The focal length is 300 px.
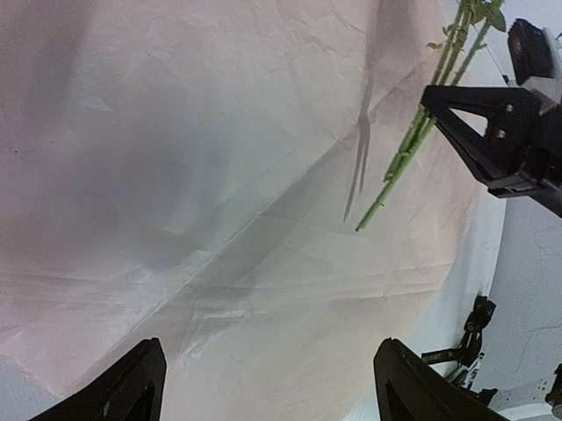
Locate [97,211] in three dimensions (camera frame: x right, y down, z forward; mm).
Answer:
(-87, 3, 131)

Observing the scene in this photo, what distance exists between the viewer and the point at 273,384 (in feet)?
0.689

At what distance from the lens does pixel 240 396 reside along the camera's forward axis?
7.61 inches

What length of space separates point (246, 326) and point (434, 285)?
28.9 cm

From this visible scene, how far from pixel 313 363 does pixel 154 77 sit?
0.807ft

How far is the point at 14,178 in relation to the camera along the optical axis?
0.344ft

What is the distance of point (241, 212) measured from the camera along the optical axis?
179 mm

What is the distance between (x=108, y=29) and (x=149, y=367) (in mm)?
156

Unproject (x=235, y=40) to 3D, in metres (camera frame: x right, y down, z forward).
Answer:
(-0.023, -0.100, 0.162)

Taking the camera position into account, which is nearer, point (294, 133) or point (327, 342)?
point (294, 133)

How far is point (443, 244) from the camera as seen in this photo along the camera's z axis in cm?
35.6

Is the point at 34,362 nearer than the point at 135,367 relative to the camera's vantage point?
No

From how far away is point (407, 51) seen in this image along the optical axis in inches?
10.53

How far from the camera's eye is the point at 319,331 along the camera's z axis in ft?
0.758

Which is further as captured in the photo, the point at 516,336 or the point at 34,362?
the point at 516,336

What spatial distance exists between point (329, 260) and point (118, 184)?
6.30 inches

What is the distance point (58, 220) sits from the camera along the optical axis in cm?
12.0

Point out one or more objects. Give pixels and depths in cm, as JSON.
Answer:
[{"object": "stems", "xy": [413, 145], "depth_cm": 20.3}, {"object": "paper", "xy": [219, 175], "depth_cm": 16.8}]
